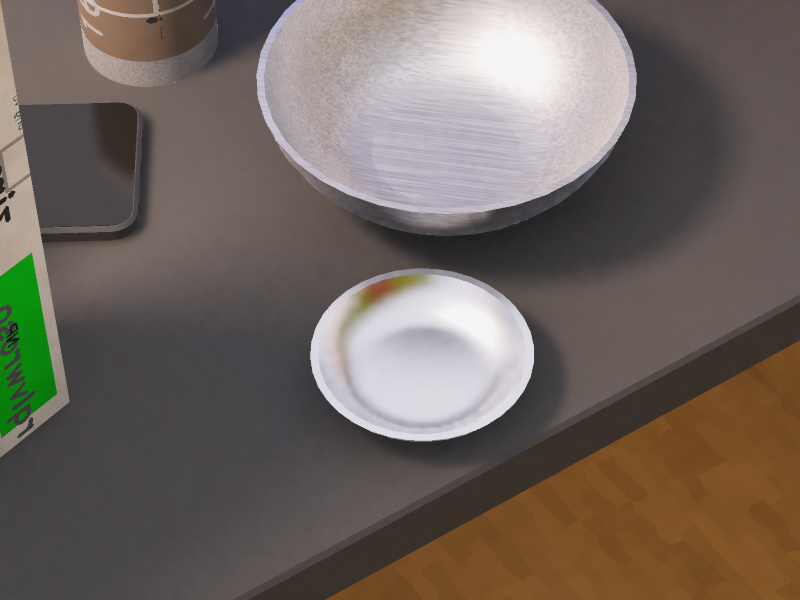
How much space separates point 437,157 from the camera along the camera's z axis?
3.379 feet

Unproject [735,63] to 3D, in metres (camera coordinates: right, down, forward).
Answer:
(0.145, -0.102, 1.071)

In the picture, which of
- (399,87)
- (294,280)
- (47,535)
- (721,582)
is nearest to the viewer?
(47,535)

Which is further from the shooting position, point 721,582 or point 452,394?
point 721,582

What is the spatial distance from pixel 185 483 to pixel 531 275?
0.168 m

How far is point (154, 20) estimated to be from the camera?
103.6cm

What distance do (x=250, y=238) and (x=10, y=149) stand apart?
183 millimetres

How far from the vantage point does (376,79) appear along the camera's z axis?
3.455 ft

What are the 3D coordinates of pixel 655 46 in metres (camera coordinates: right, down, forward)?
(0.111, -0.110, 1.079)

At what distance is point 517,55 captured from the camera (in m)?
1.053

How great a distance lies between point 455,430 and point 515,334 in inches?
2.15

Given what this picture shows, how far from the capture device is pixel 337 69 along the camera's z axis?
3.429ft

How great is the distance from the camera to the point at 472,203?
101.2 centimetres

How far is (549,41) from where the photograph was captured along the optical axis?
104.6 cm

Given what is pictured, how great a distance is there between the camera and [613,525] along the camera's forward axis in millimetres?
1717

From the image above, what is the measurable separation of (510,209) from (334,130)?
11.2 cm

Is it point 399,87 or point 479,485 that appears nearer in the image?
point 479,485

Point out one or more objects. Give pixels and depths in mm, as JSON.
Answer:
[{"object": "bowl", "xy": [422, 354], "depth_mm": 960}]
